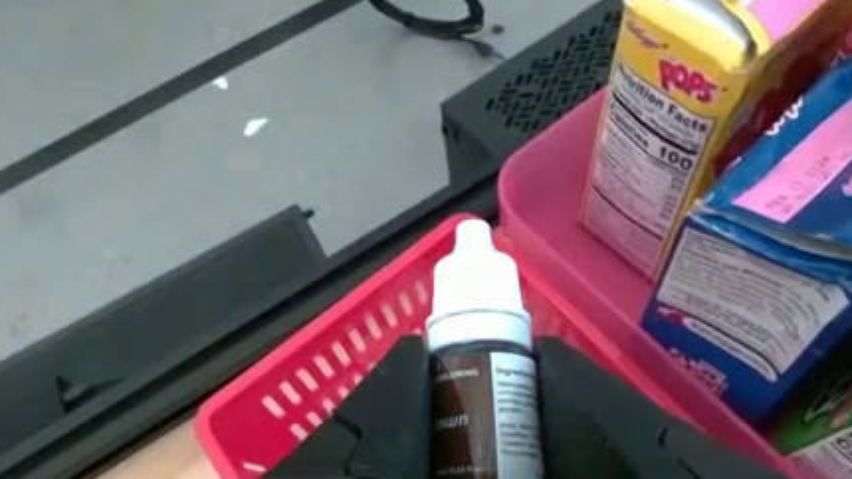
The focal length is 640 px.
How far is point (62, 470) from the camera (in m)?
0.23
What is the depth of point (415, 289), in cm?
22.1
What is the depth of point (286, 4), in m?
1.61
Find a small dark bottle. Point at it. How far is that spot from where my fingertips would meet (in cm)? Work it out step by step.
Where the fingertips would meet: at (483, 359), depth ≈ 11.0 cm
Small dark bottle: at (486, 422), depth ≈ 8.9 cm
Ahead = object depth - fingertip depth = 8.9 - 11.0 = -2.1 cm
Right of the fingertips ≈ -0.1 cm
Down from the fingertips ≈ 0.5 cm
Total distance = √(ahead² + right² + down²) = √((-2.1)² + (-0.1)² + 0.5²) = 2.2 cm
